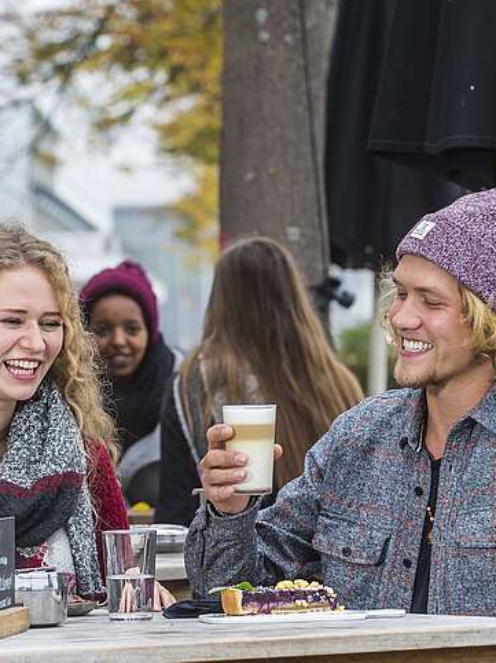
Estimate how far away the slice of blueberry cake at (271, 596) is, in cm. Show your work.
Opposite edges: (219, 601), (336, 594)
Physical size: about 21.3 cm
Apparent size = sqrt((336 - 219)^2 + (601 - 594)^2) = 117 px
Focal length: about 3350 px
Depth = focal length * physical size / apparent size = 3350 * 21.3 / 117 = 609.9 cm
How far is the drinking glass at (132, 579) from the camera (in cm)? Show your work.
Opposite edges: (129, 529), (129, 620)
Physical size: about 17.2 cm
Apparent size = 620 - 529 = 91 px
Depth = focal length * physical size / apparent size = 3350 * 17.2 / 91 = 633.2 cm
